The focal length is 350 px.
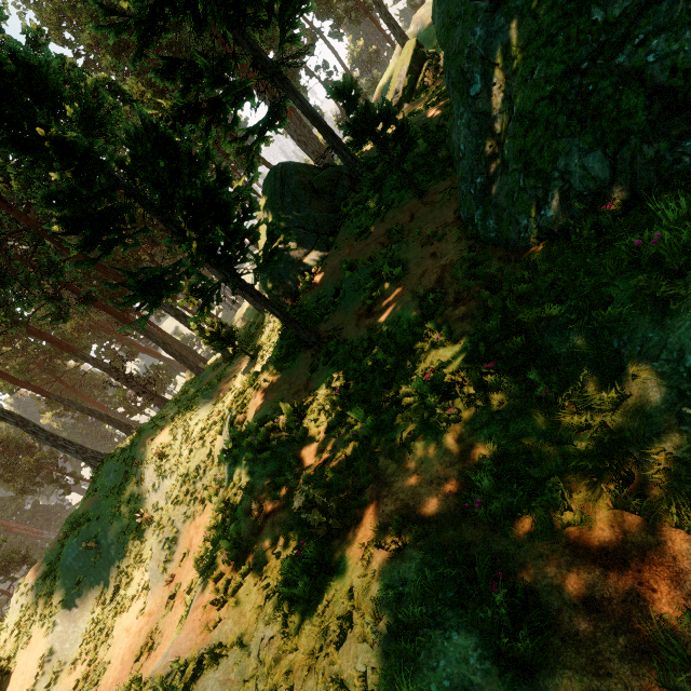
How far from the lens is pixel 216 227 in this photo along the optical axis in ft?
20.4

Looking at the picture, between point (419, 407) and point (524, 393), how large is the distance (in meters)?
1.70

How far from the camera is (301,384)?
365 inches

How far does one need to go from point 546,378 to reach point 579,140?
313 cm

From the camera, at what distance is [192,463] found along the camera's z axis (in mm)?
14336

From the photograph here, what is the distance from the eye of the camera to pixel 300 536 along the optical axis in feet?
17.7

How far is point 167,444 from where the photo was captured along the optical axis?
18.3m

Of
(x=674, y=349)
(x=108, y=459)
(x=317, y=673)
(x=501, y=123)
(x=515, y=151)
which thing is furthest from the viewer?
(x=108, y=459)

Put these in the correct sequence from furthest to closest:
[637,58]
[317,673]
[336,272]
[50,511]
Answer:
[50,511], [336,272], [637,58], [317,673]

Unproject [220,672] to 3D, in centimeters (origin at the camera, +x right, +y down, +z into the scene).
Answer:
(-154, 404, 428)

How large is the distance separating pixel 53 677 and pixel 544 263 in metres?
23.8

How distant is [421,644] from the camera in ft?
9.29

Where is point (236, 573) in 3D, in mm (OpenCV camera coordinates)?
(-1823, 3837, 5805)

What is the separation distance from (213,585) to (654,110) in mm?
8811

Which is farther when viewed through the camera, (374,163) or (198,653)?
(374,163)

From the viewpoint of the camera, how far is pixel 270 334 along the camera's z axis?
17391 mm

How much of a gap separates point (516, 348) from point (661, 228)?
6.17 feet

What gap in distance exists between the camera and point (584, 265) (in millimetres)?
4105

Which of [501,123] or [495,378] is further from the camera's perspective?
[501,123]

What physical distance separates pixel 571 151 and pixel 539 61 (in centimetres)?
167

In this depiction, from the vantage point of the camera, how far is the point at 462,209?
762cm

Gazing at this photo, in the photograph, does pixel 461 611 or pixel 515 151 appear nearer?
pixel 461 611

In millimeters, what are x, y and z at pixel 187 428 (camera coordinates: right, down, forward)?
(-7969, 4161, 17406)
